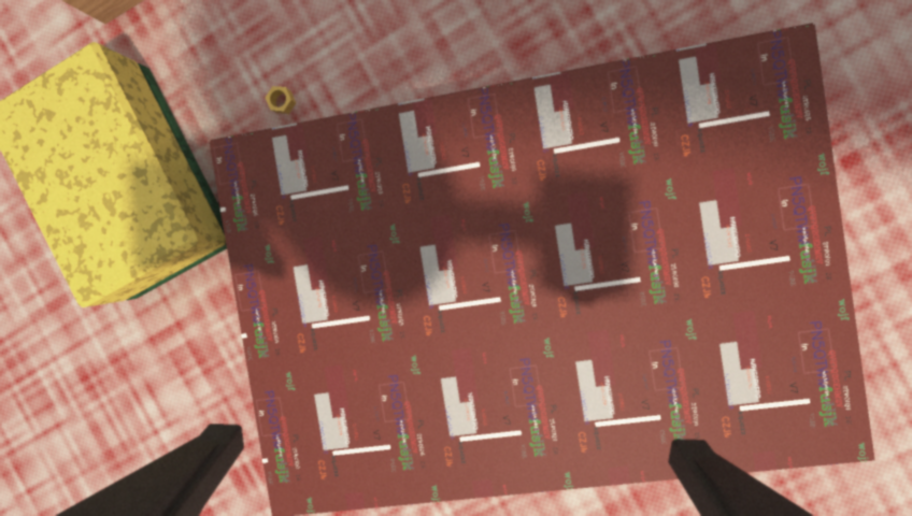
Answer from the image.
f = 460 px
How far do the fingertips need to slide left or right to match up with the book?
Right: 1.3 inches

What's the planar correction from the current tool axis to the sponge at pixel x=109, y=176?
Left: 5.1 inches; up: 2.1 inches

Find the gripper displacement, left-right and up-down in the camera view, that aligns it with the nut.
Left: 3.0 inches; up: 3.3 inches

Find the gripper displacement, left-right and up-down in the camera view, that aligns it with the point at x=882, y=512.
Right: 6.3 inches; down: 2.7 inches

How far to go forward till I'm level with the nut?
~4.2 inches

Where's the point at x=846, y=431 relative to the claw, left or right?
Right

